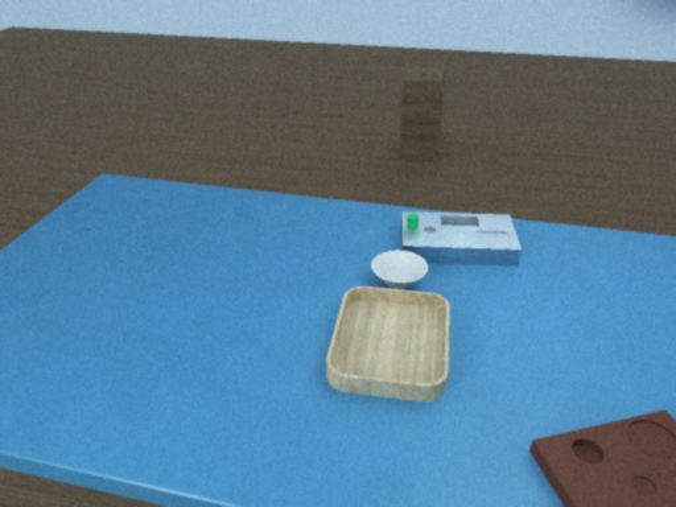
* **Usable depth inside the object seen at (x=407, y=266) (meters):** 0.02 metres
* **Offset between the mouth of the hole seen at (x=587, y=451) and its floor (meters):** 0.01 metres
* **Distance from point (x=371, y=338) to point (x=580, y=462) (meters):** 0.28 metres
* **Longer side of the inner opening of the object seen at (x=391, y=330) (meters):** 0.17 metres
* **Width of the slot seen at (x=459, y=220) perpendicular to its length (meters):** 0.03 metres
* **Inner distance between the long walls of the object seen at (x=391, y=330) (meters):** 0.13 metres
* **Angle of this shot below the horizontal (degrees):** 34 degrees
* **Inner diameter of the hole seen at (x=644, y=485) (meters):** 0.02 metres
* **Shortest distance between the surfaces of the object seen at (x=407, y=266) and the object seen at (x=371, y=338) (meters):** 0.01 metres
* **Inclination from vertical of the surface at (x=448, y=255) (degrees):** 0 degrees
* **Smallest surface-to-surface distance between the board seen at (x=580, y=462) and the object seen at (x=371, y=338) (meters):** 0.11 metres
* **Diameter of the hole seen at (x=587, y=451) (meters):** 0.03 metres
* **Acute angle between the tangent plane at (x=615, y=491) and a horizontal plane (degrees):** 0 degrees
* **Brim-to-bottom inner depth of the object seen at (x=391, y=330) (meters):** 0.02 metres
